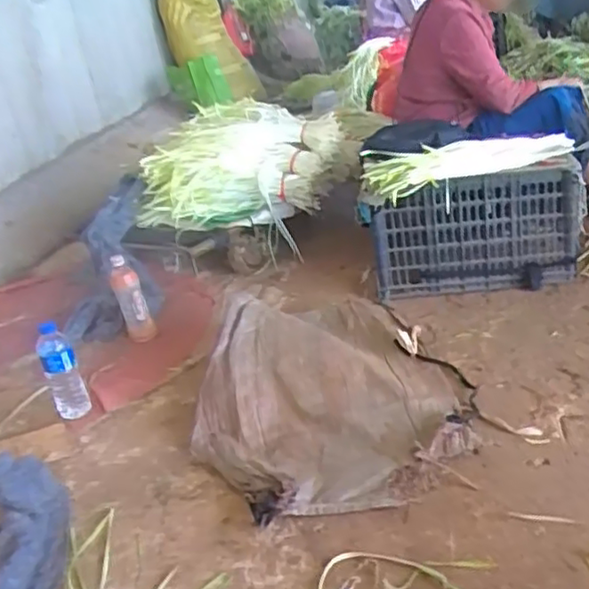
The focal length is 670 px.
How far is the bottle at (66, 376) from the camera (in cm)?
134.4
